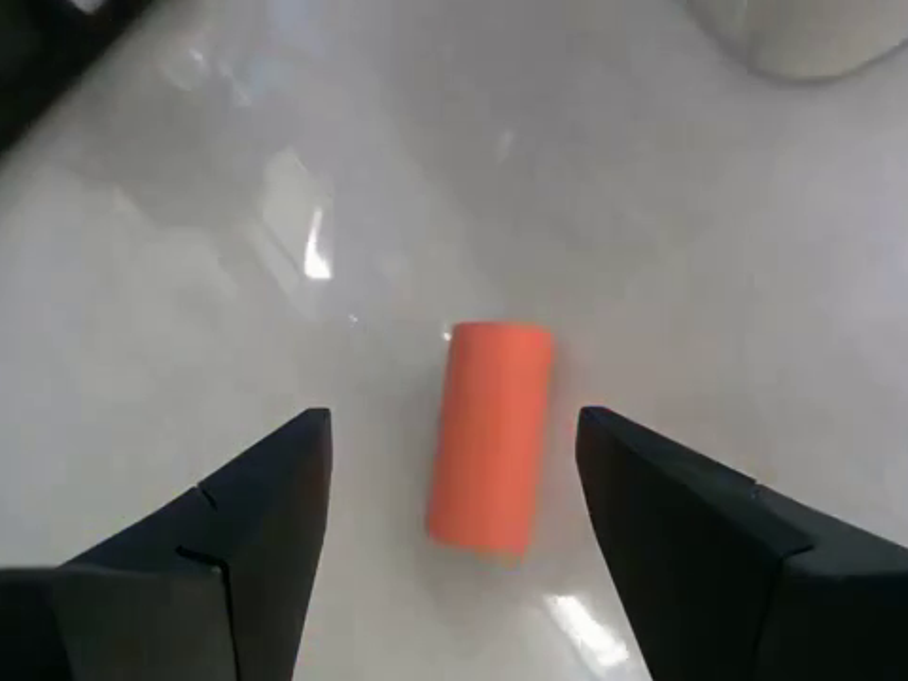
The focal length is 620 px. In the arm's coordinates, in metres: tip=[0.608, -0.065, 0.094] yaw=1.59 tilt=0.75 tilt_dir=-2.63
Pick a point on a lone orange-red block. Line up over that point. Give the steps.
Lone orange-red block: at (492, 436)
Going straight down, the gripper lands at: (564, 472)
Offset right in the picture ≈ -0.014 m
Offset up in the picture ≈ 0.008 m
Picture right, in the arm's axes = (cos(yaw), sin(yaw)) = (cos(1.59), sin(1.59)) = (-0.019, 1.000)
Picture up, in the arm's axes = (-sin(yaw), cos(yaw)) = (-1.000, -0.019)
Move = offset right · picture right + offset up · picture up = -0.014 · (-0.019, 1.000) + 0.008 · (-1.000, -0.019) = (-0.008, -0.014) m
New position = tip + move = (0.608, -0.065) + (-0.008, -0.014) = (0.600, -0.079) m
Length of the move = √((-0.008)² + (-0.014)²) = 0.016 m
Lined up to begin with (within 0.02 m)? 0.016 < 0.02, so yes
